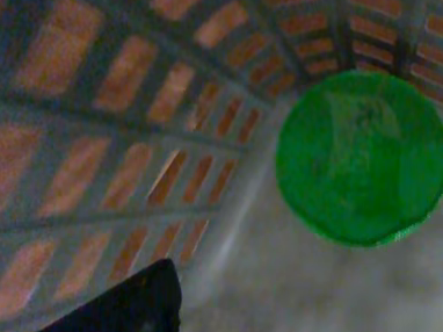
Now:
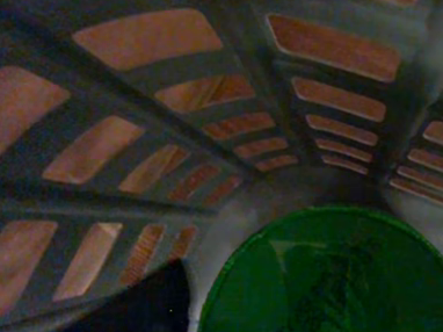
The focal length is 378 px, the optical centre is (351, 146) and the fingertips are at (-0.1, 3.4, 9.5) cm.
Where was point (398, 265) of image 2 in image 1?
[408, 105]
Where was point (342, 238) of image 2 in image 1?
[370, 91]
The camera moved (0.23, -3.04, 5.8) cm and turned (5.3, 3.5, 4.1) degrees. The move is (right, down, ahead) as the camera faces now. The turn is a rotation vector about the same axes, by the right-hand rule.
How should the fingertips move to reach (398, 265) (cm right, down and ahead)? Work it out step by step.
In image 1: (408, 105)
Lens distortion: small
Corrected for the turn = (408, 105) rotated by (-5.3, -3.5, -4.1) degrees = (383, 137)
Disparity in y = 137 - 265 = -128 px
Pixels from centre = 137 - 146 = -9 px
Depth = (focal length · move down - pixels from centre · move ahead) / disparity = (378 · (-3.04) - (-9) · 5.8) / (-128) = (-1149.12 - (-52.2)) / (-128) = -1096.92 / (-128) = 8.6 cm
Right of the camera = (x - centre x) · depth / focal length = (398 - 351) · 8.6 / 378 = 1.1 cm
Down from the camera = (y - centre y) · depth / focal length = (265 - 146) · 8.6 / 378 = 2.7 cm
From the fingertips = (right, down, depth) - fingertips = (1.1, 2.7, 8.6) - (-0.1, 3.4, 9.5) = (1.2, -0.7, -0.9) cm
Would closing now pinch that exact spot? maybe
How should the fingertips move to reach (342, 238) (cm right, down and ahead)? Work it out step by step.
In image 1: (370, 91)
Lens distortion: small
Corrected for the turn = (370, 91) rotated by (-5.3, -3.5, -4.1) degrees = (344, 126)
Disparity in y = 126 - 238 = -112 px
Pixels from centre = 126 - 146 = -20 px
Depth = (focal length · move down - pixels from centre · move ahead) / disparity = (378 · (-3.04) - (-20) · 5.8) / (-112) = (-1149.12 - (-116)) / (-112) = -1033.12 / (-112) = 9.2 cm
Right of the camera = (x - centre x) · depth / focal length = (342 - 351) · 9.2 / 378 = -0.2 cm
Down from the camera = (y - centre y) · depth / focal length = (238 - 146) · 9.2 / 378 = 2.2 cm
From the fingertips = (right, down, depth) - fingertips = (-0.2, 2.2, 9.2) - (-0.1, 3.4, 9.5) = (-0.1, -1.2, -0.3) cm
Would closing now pinch that exact spot? maybe
